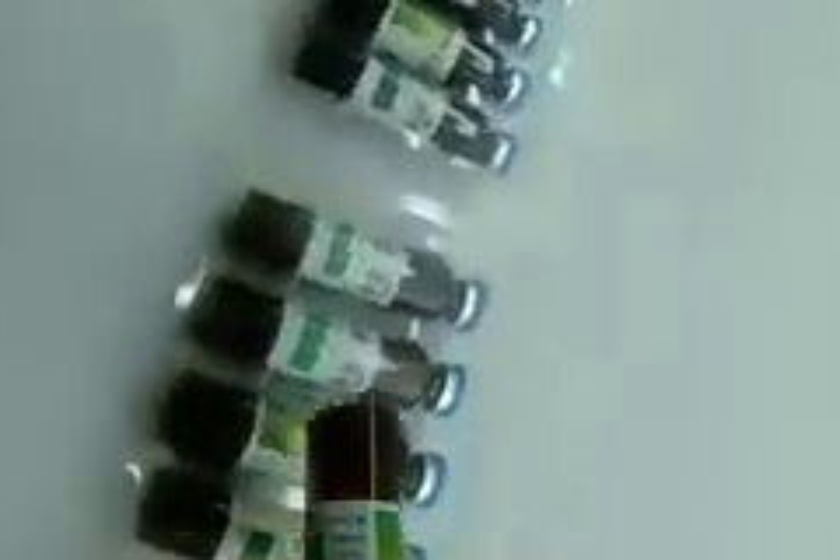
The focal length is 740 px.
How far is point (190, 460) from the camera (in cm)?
16.8
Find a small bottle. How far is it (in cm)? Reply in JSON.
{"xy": [369, 89], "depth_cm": 20.2}
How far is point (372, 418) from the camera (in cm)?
11.2
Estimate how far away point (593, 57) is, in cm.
26.9
